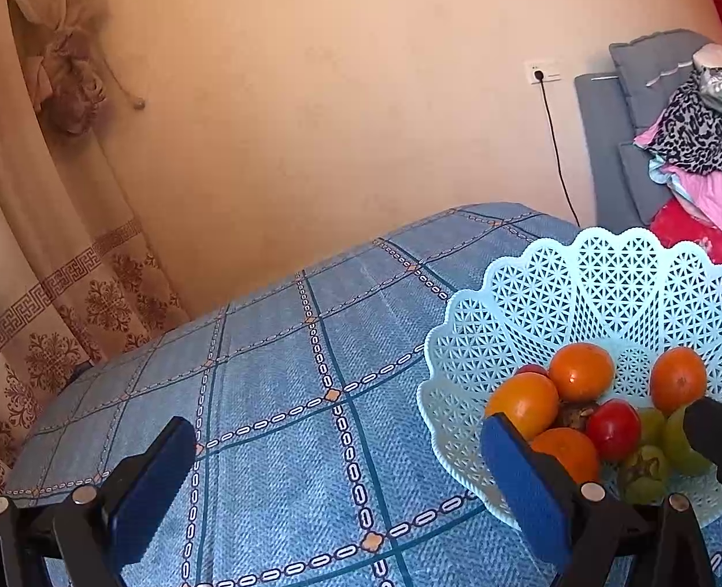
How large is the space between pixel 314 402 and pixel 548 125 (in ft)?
4.558

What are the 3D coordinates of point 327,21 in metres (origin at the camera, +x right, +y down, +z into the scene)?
(-0.087, -0.861, 0.875)

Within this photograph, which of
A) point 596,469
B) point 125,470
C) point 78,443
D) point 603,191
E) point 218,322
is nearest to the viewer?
point 125,470

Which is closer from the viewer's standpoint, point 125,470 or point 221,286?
point 125,470

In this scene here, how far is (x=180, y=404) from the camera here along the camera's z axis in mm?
317

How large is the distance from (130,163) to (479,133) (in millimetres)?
1171

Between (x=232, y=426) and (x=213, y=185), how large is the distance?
938mm

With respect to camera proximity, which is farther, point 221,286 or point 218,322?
point 221,286

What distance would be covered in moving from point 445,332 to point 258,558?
184mm

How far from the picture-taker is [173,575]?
0.154 metres

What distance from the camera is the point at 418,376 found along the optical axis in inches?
9.89

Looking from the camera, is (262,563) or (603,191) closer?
(262,563)

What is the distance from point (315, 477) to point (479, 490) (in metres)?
0.123

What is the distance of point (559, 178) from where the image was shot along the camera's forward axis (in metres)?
1.240

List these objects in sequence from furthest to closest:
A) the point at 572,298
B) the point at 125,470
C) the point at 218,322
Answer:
the point at 218,322, the point at 572,298, the point at 125,470

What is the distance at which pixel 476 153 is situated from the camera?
1.143m

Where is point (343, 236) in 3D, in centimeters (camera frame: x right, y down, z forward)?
(-5.6, -19.0, 117.0)

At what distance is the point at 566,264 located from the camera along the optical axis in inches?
9.21

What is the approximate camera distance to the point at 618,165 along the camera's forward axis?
108.4 centimetres

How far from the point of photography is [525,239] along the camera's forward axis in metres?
0.364

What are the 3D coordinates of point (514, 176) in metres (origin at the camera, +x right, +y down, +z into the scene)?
(0.579, -0.446, 1.203)

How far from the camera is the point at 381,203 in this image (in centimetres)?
115.3

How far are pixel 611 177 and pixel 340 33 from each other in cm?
116.7
